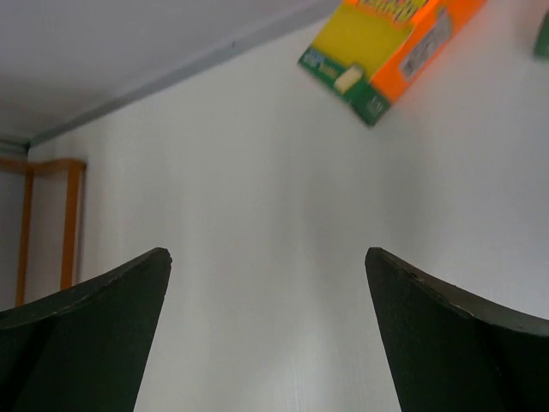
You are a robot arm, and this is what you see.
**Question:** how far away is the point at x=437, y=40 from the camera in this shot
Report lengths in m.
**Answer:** 0.271 m or so.

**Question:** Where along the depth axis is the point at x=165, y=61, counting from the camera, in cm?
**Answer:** Close to 47.7 cm.

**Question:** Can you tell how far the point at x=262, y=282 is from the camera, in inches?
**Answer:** 14.6 in, roughly.

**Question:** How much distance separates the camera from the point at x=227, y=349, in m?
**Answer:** It's roughly 0.390 m from the lens.

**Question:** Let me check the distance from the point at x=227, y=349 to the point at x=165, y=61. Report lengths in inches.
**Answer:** I get 15.7 in.

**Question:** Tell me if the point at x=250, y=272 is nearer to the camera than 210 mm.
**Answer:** No

